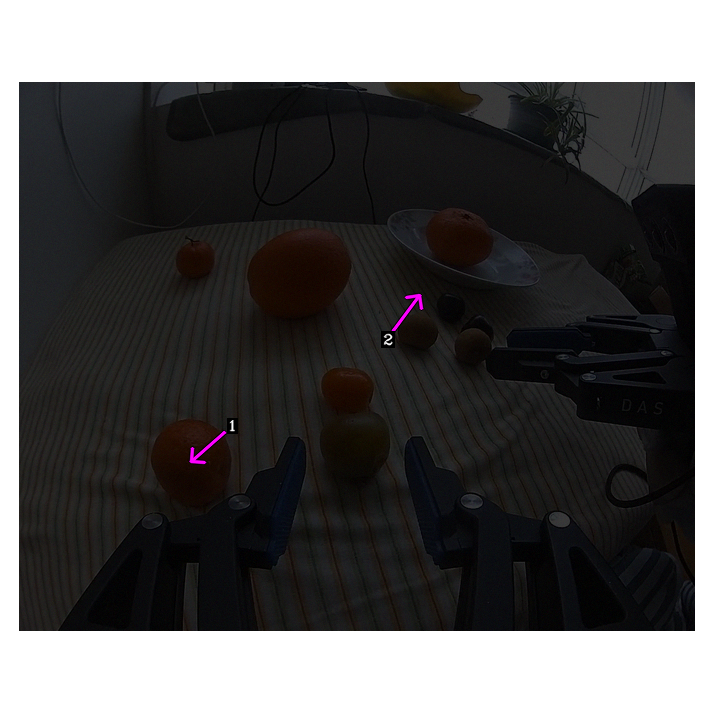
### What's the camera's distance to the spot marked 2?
In this image, the depth of the spot marked 2 is roughly 26.7 cm.

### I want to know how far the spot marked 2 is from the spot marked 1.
In the real scene, the spot marked 2 and the spot marked 1 are separated by 22.7 cm, point to point.

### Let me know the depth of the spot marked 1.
The distance between the lens and the spot marked 1 is 10.3 cm.

